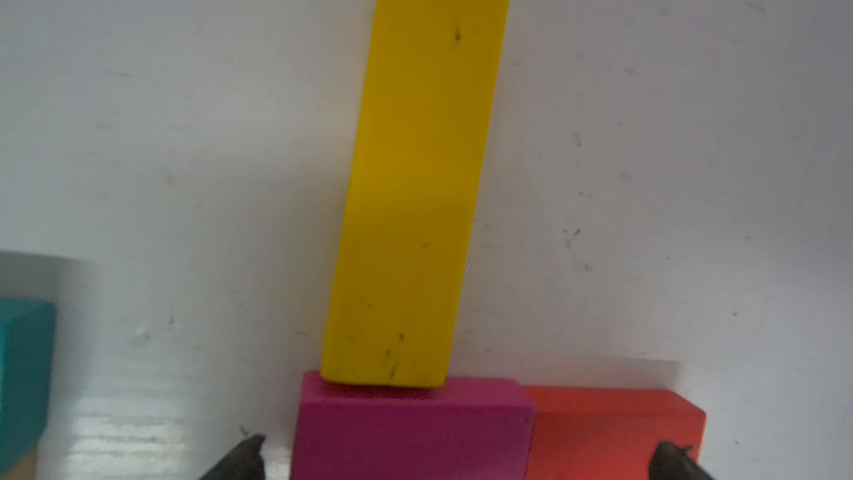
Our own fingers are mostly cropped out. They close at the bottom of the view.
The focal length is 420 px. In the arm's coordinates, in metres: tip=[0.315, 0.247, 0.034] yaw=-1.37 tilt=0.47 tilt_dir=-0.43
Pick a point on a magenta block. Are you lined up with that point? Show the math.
Magenta block: at (406, 450)
Where the gripper would land: (449, 433)
Offset right in the image ≈ -0.012 m
Offset up in the image ≈ -0.002 m
Image right, in the arm's axes = (cos(yaw), sin(yaw)) = (cos(-1.37), sin(-1.37)) = (0.199, -0.980)
Image up, in the arm's axes = (-sin(yaw), cos(yaw)) = (0.980, 0.199)
Move = offset right × image right + offset up × image up = -0.012 × (0.199, -0.980) + (-0.002) × (0.980, 0.199) = (-0.004, 0.011) m
New position = tip + move = (0.315, 0.247) + (-0.004, 0.011) = (0.311, 0.258) m
Length of the move = √((-0.004)² + 0.011²) = 0.012 m
Lined up (within 0.02 m)? 0.012 < 0.02, so yes
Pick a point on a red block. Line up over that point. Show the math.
Red block: at (589, 456)
Where the gripper would land: (449, 433)
Offset right in the image ≈ 0.042 m
Offset up in the image ≈ -0.013 m
Image right, in the arm's axes = (cos(yaw), sin(yaw)) = (cos(-1.37), sin(-1.37)) = (0.199, -0.980)
Image up, in the arm's axes = (-sin(yaw), cos(yaw)) = (0.980, 0.199)
Move = offset right × image right + offset up × image up = 0.042 × (0.199, -0.980) + (-0.013) × (0.980, 0.199) = (-0.004, -0.044) m
New position = tip + move = (0.315, 0.247) + (-0.004, -0.044) = (0.311, 0.203) m
Length of the move = √((-0.004)² + (-0.044)²) = 0.044 m
Already lined up (within 0.02 m)? 0.044 ≥ 0.02, so no
